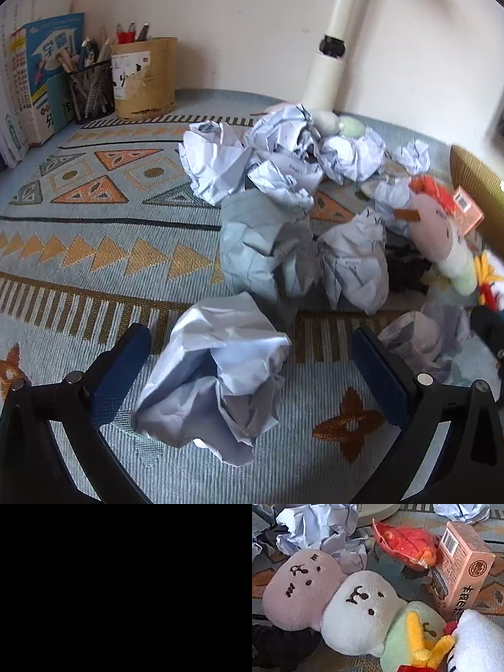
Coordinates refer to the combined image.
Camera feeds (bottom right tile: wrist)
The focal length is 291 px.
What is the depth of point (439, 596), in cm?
20.4
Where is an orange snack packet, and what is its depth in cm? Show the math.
Location: (404, 543)
Opposite edges: (375, 541), (439, 552)
Span in pixels = √((439 − 375)² + (552 − 541)²) = 65 px
Real span ≈ 4.4 cm
Depth = focal length × real span ÷ span in pixels = 291 × 4.4 ÷ 65 = 19.7 cm
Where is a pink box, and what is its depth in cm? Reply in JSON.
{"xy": [463, 562], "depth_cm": 17.4}
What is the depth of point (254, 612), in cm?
20.0
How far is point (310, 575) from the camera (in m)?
0.15
